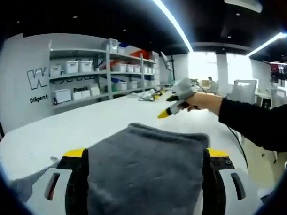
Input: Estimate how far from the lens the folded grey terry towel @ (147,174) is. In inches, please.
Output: I'd estimate 7 inches.
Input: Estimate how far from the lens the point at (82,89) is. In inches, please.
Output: I'd estimate 92 inches.
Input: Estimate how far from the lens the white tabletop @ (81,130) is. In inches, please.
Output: I'd estimate 16 inches.
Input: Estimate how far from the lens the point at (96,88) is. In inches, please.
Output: I'd estimate 92 inches.
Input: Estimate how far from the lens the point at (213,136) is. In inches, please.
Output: I'd estimate 12 inches.
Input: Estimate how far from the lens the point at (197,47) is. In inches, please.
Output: I'd estimate 161 inches.
